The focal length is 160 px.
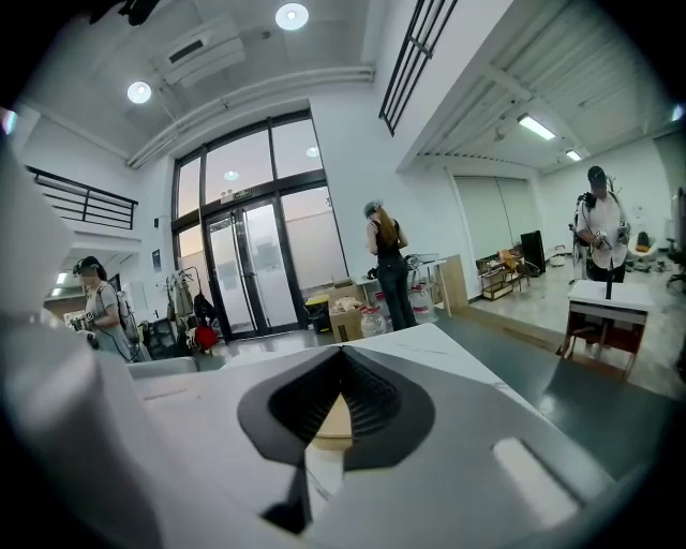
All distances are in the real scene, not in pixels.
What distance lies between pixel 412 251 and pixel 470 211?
175.0 centimetres

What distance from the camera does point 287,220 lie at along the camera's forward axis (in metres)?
2.838

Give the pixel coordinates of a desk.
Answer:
[611,296]

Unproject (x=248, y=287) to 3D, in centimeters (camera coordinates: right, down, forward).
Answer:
(-178.9, 35.7, 279.2)

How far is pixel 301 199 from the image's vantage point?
2.842m

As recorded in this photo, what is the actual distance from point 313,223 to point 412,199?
5.969 ft

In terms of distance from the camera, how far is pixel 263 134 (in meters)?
2.742

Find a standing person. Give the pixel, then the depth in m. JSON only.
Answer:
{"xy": [387, 268], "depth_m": 1.625}

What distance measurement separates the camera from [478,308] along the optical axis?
2305mm

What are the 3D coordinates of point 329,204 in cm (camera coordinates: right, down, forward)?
(-24.8, -118.9, 285.2)

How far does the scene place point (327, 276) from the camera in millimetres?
2858

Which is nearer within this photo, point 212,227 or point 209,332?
point 209,332

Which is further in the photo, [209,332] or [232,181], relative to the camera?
[232,181]

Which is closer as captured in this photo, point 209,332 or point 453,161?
point 209,332

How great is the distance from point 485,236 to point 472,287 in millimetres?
1230

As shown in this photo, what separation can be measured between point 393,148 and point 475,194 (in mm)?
2158

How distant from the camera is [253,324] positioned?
280.3 cm

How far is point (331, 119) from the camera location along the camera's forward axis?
8.685 ft

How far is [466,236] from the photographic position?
2638 mm
